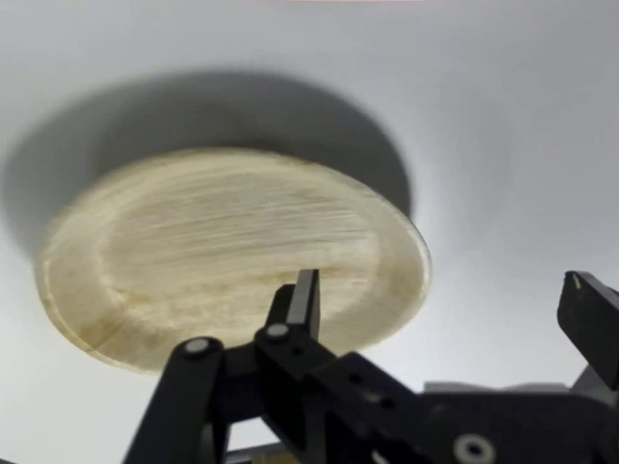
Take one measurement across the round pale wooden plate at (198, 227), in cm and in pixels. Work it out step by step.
Physical size ≈ 22.9 cm
Opposite edges: (36, 274), (420, 235)
Apparent size = √((420 - 36)² + (274 - 235)²) = 386 px
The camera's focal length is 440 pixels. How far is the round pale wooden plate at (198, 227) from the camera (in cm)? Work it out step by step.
Distance from the camera = focal length · physical size / apparent size = 440 · 22.9 / 386 = 26.1 cm
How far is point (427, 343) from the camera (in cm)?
45.8
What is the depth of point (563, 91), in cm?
24.5
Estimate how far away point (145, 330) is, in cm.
34.9
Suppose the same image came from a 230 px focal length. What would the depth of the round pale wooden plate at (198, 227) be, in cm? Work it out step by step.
Distance from the camera = focal length · physical size / apparent size = 230 · 22.9 / 386 = 13.6 cm
